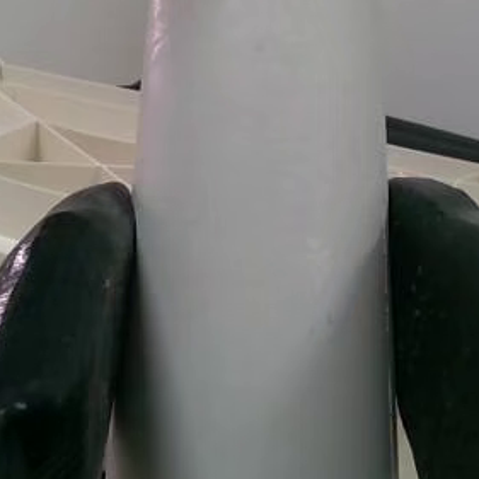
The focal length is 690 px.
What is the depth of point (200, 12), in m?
0.089
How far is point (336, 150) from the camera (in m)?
0.082
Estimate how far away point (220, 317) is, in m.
0.076
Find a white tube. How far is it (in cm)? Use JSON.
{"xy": [256, 399], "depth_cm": 7.4}
